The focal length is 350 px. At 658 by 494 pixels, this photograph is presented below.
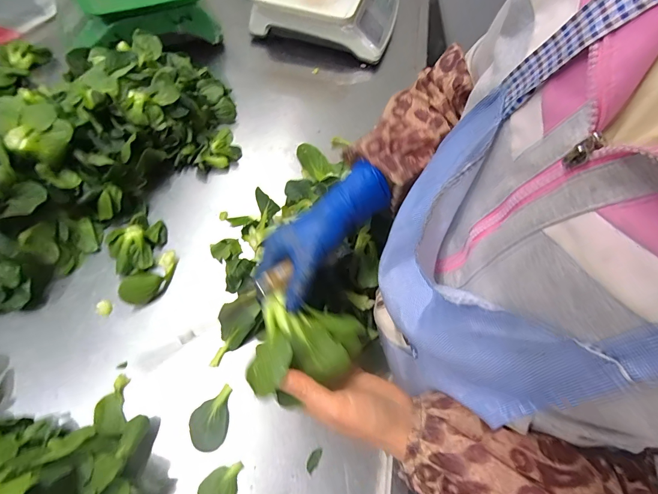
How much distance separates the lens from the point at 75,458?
0.310 metres

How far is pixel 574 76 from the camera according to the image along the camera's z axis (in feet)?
0.582

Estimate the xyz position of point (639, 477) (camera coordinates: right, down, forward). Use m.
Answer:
(0.217, 0.161, 0.244)

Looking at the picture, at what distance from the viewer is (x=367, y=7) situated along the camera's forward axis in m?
0.721

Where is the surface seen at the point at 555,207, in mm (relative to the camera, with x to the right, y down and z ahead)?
(117, -21, 181)

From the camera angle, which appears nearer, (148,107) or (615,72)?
(615,72)

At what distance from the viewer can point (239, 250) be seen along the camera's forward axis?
19.23 inches

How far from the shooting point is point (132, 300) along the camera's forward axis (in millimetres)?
435

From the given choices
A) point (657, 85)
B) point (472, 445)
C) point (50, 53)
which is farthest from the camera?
point (50, 53)

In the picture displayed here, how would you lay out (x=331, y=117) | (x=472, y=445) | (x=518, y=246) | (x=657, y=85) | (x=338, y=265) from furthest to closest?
(x=331, y=117)
(x=338, y=265)
(x=472, y=445)
(x=518, y=246)
(x=657, y=85)

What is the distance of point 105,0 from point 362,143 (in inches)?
33.33

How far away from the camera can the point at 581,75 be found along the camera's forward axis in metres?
0.175

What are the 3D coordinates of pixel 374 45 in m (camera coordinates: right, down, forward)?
(0.089, -0.393, 0.682)

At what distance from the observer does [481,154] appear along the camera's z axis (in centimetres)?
22.7

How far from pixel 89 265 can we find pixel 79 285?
0.028 metres

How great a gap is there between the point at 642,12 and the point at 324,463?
1.395 feet

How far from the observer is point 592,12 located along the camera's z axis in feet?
0.548

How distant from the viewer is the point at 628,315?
157 millimetres

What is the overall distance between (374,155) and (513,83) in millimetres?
151

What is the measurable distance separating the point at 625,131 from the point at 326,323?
0.242 meters

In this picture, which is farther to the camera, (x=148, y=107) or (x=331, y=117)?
(x=331, y=117)

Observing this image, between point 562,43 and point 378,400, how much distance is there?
25.7 centimetres
